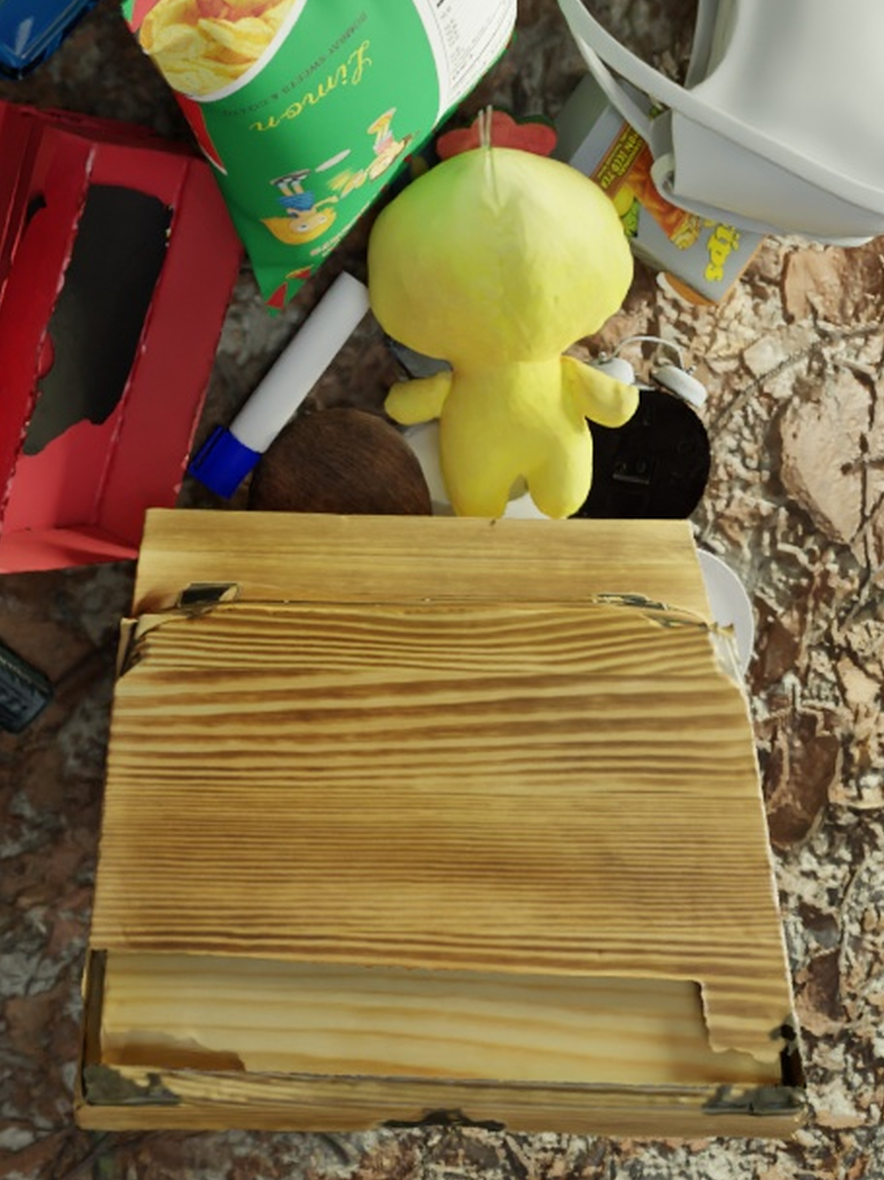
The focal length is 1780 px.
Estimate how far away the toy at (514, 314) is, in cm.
90.1
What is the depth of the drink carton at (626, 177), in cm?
95.5
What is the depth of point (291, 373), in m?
0.929
